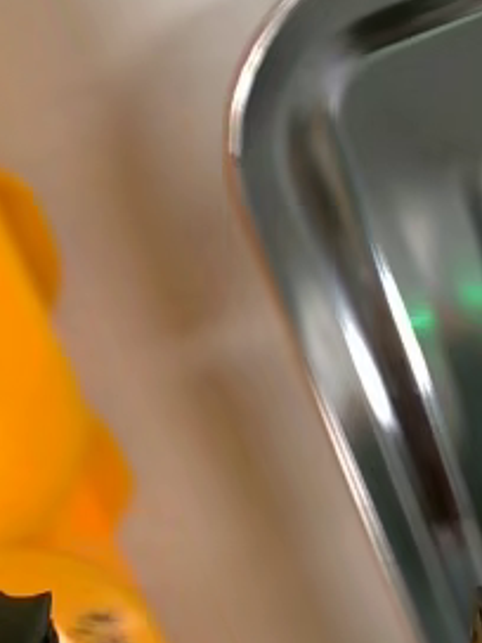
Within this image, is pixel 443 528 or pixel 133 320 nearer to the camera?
pixel 133 320

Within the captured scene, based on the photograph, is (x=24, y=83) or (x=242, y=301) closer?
(x=24, y=83)

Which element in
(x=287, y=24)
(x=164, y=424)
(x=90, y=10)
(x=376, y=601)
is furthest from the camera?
(x=376, y=601)

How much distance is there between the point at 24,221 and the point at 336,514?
4.65 inches

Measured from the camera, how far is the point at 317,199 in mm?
204

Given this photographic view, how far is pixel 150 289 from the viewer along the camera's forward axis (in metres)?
0.222

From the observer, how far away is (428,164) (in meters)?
0.215

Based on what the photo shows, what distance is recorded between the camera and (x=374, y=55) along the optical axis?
0.199m

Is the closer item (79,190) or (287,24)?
(287,24)

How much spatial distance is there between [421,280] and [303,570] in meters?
0.092

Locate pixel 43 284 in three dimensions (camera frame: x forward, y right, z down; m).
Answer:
(0.212, -0.044, -0.009)

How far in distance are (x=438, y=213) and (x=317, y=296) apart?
0.047 meters

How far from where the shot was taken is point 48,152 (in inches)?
7.99

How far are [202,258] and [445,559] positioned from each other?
10.5 cm

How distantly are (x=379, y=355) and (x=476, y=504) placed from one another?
62 mm

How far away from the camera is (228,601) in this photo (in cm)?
26.9

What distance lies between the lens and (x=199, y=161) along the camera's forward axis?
0.686 ft

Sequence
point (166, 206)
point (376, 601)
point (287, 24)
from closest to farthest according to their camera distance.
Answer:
point (287, 24)
point (166, 206)
point (376, 601)

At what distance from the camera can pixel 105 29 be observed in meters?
0.192

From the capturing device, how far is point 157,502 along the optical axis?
0.822 ft

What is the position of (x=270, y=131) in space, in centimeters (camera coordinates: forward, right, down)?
(17.5, 0.6, -3.6)

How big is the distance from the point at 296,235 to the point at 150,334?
0.186ft

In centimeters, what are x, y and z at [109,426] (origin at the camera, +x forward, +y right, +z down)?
(23.8, -3.2, 2.5)
